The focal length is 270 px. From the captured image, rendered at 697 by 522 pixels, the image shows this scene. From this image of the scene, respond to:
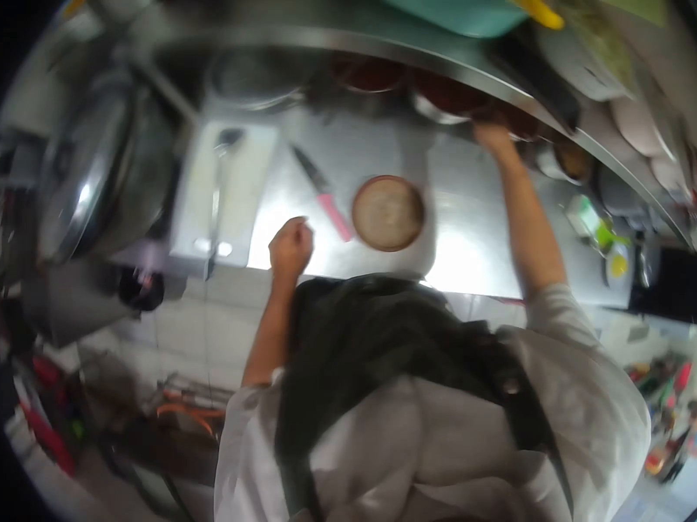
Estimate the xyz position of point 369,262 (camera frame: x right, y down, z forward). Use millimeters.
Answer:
(47, 4, 615)

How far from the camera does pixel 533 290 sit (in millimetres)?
324

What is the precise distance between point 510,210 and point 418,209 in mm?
239

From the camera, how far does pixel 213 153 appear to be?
1.685 feet

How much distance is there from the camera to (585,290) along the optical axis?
736 millimetres

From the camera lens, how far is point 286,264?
51.5 centimetres

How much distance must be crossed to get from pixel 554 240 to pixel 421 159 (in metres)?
0.388

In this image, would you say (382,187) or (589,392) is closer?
(589,392)

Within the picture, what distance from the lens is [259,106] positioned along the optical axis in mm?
521

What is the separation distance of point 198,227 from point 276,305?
0.276 metres

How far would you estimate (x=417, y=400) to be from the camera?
192mm

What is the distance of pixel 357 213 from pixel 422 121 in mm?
299

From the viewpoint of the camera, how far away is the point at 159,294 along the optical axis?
3.841 ft

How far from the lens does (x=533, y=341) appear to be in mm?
213

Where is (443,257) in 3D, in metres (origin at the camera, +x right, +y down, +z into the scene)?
(0.680, -0.025, 1.852)

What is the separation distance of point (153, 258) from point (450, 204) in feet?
5.668

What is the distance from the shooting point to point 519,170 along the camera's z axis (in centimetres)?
36.0

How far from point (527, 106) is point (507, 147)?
0.131 meters

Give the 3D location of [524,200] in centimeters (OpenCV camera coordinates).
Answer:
(28.2, -10.1, 35.7)
